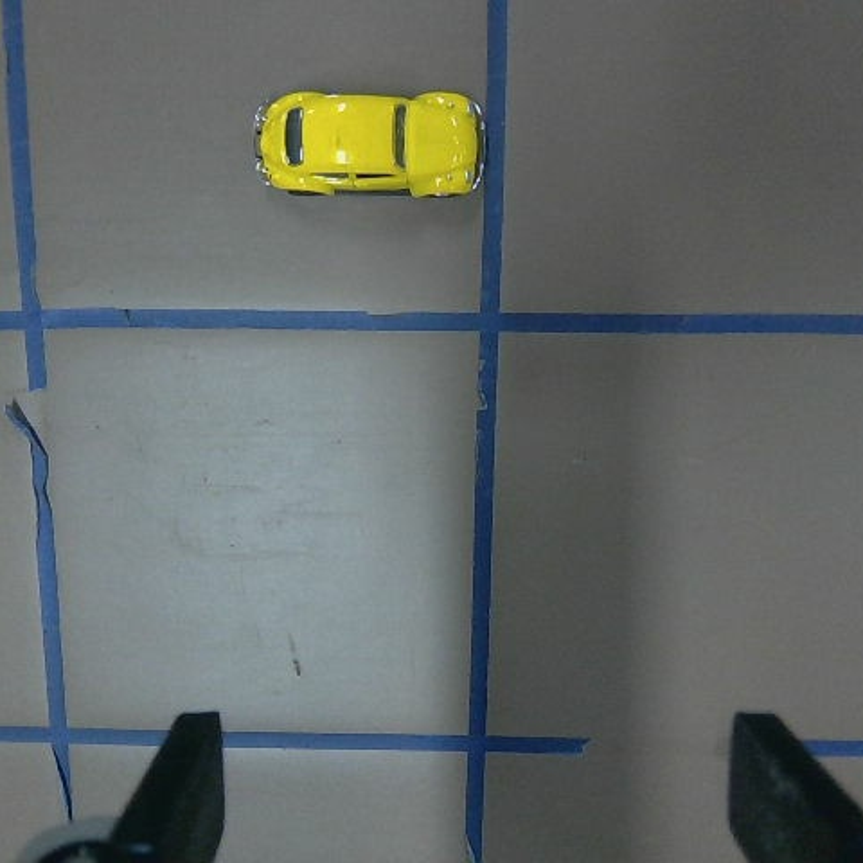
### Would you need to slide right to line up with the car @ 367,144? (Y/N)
N

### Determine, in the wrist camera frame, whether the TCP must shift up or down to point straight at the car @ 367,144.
up

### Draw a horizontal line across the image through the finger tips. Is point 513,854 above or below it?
below

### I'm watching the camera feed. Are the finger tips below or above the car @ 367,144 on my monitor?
below

